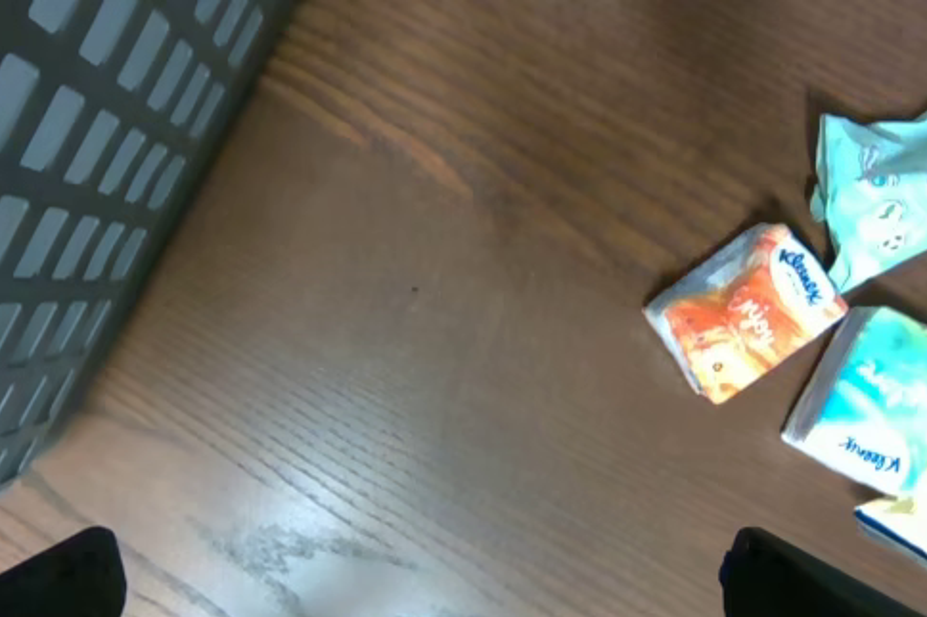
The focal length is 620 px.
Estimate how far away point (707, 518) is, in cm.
31.1
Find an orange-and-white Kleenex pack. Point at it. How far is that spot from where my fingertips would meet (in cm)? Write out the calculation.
Where the fingertips would meet: at (409, 566), depth ≈ 9.5 cm
Orange-and-white Kleenex pack: at (753, 303), depth ≈ 27.4 cm
Forward = object depth - fingertip depth = 27.4 - 9.5 = 17.9 cm
Right of the fingertips ≈ 15.1 cm
Down from the fingertips ≈ -5.2 cm
Straight-line distance = sqrt(forward^2 + right^2 + down^2) = sqrt(17.9^2 + 15.1^2 + (-5.2)^2) = 24.0 cm
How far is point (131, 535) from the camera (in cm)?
33.2
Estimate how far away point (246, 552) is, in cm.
32.8
